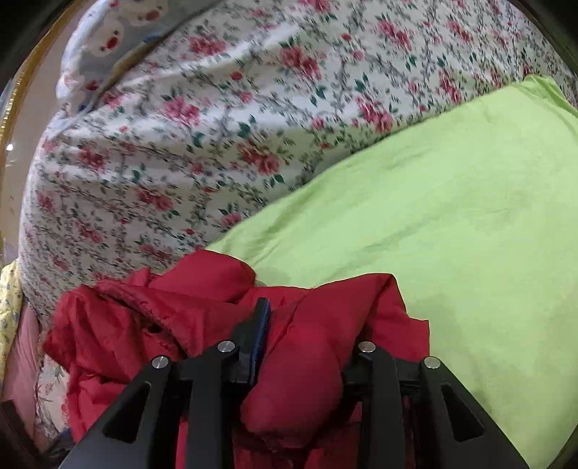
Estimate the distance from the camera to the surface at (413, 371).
Roughly 68mm.

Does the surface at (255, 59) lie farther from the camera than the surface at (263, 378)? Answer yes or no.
Yes.

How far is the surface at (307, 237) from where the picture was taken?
Roughly 218mm.

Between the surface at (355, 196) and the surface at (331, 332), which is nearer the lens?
The surface at (331, 332).

